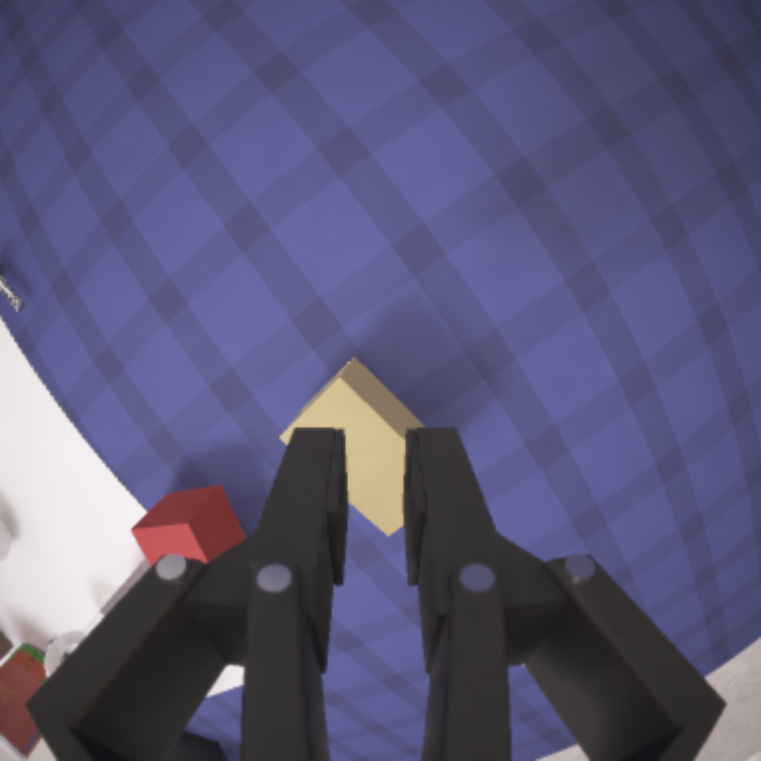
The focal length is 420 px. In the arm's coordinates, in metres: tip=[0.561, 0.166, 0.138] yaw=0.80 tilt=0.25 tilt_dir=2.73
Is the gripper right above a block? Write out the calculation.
Block: at (364, 440)
Where the gripper would land: (392, 384)
Offset right in the picture ~ -0.007 m
Offset up in the picture ~ -0.010 m
Picture right, in the arm's axes = (cos(yaw), sin(yaw)) = (cos(0.80), sin(0.80)) = (0.697, 0.717)
Picture up, in the arm's axes = (-sin(yaw), cos(yaw)) = (-0.717, 0.697)
Move = offset right * picture right + offset up * picture up = -0.007 * (0.697, 0.717) + (-0.010) * (-0.717, 0.697) = (0.002, -0.012) m
New position = tip + move = (0.561, 0.166) + (0.002, -0.012) = (0.563, 0.154) m
Distance to move = sqrt(0.002**2 + (-0.012)**2) = 0.012 m
Lined up (within 0.02 m)? 0.012 < 0.02, so yes
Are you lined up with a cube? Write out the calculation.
Cube: at (188, 526)
Where the gripper would land: (392, 384)
Offset right in the picture ~ -0.077 m
Offset up in the picture ~ -0.050 m
Picture right, in the arm's axes = (cos(yaw), sin(yaw)) = (cos(0.80), sin(0.80)) = (0.697, 0.717)
Picture up, in the arm's axes = (-sin(yaw), cos(yaw)) = (-0.717, 0.697)
Move = offset right * picture right + offset up * picture up = -0.077 * (0.697, 0.717) + (-0.050) * (-0.717, 0.697) = (-0.018, -0.090) m
New position = tip + move = (0.561, 0.166) + (-0.018, -0.090) = (0.543, 0.076) m
Distance to move = sqrt((-0.018)**2 + (-0.090)**2) = 0.092 m
Lined up (within 0.02 m)? 0.092 >= 0.02, so no
